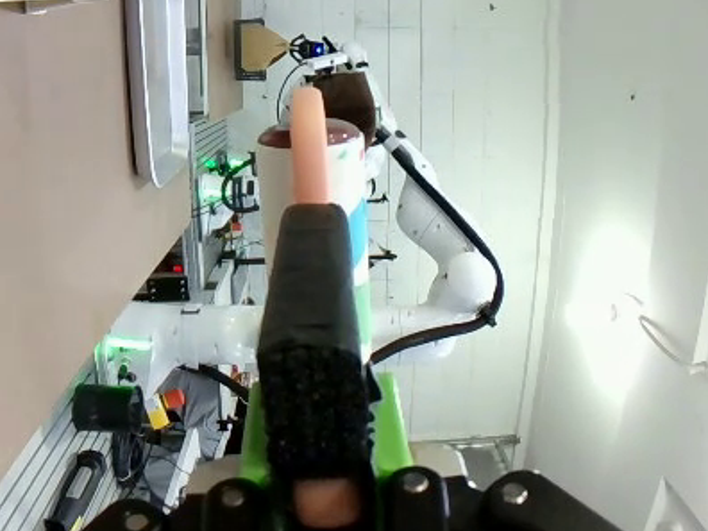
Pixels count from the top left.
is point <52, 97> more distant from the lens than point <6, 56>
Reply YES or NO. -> YES
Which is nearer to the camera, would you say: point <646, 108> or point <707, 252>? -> point <707, 252>
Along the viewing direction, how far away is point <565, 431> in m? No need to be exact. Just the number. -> 4.1
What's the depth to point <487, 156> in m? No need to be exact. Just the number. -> 4.3
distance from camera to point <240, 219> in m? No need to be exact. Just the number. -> 3.0
